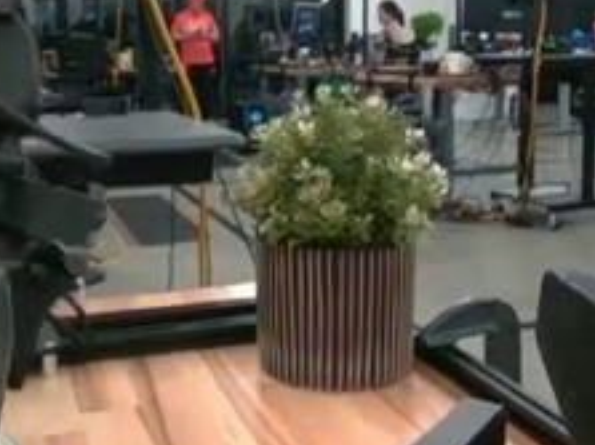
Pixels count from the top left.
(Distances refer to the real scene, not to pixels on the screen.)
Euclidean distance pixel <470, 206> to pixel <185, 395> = 377 centimeters
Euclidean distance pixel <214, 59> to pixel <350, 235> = 429 centimeters
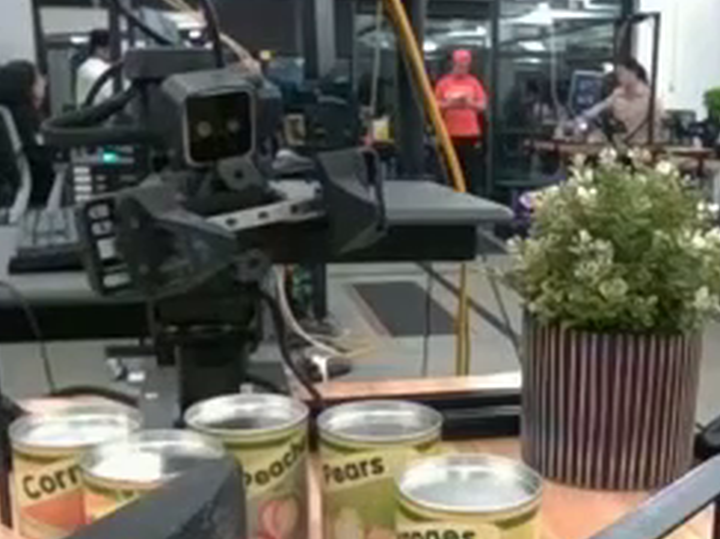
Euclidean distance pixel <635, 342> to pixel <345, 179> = 23 centimeters
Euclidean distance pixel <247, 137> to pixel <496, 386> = 37 centimeters
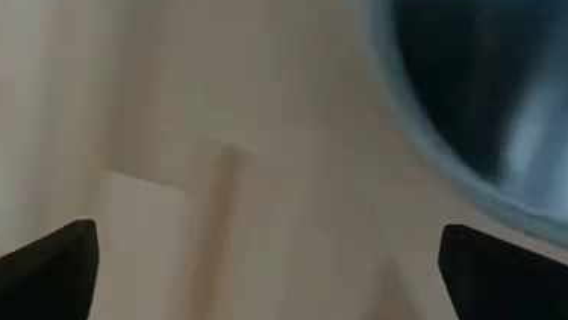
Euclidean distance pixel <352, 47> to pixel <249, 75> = 4 centimeters
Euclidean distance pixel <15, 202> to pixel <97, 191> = 5 centimeters
